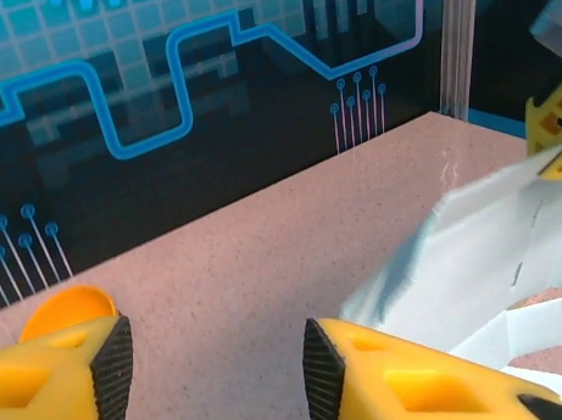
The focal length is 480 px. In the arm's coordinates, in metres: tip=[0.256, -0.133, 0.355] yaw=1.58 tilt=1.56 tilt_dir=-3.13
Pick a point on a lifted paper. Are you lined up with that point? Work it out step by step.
Lifted paper: at (484, 244)
Going straight down, the gripper lands: below the image
Error right in the image ≈ 0.127 m
Error up in the image ≈ 0.146 m
Image right, in the arm's axes = (cos(yaw), sin(yaw)) = (cos(1.58), sin(1.58)) = (-0.009, 1.000)
Image up, in the arm's axes = (-sin(yaw), cos(yaw)) = (-1.000, -0.009)
Move = error right × image right + error up × image up = 0.127 × (-0.009, 1.000) + 0.146 × (-1.000, -0.009) = (-0.147, 0.126) m
Target = tip + move = (0.256, -0.133) + (-0.147, 0.126) = (0.109, -0.007) m
Length of the move = √((-0.147)² + 0.126²) = 0.194 m
Lined up (within 0.02 m)? 0.194 ≥ 0.02, so no
